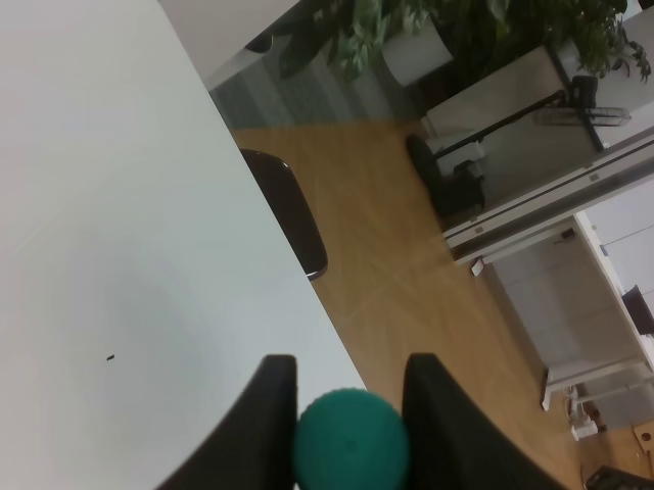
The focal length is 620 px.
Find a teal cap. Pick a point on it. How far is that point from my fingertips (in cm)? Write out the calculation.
Where the fingertips would meet: at (349, 398), depth ≈ 12.4 cm
Teal cap: at (349, 450), depth ≈ 10.2 cm
Forward = object depth - fingertip depth = 10.2 - 12.4 = -2.2 cm
Right of the fingertips ≈ 0.0 cm
Down from the fingertips ≈ 0.3 cm
Straight-line distance = √(forward² + right² + down²) = √((-2.2)² + 0.0² + 0.3²) = 2.2 cm
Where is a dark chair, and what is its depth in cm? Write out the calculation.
Position in the image: (290, 221)
Edges: (261, 152), (324, 271)
Apparent span = √((324 - 261)² + (271 - 152)²) = 135 px
Actual span ≈ 27.0 cm
Distance from the camera = focal length · actual span / apparent span = 620 · 27.0 / 135 = 124.0 cm
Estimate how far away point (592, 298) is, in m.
4.004
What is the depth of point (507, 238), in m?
3.791
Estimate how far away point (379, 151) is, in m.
3.260
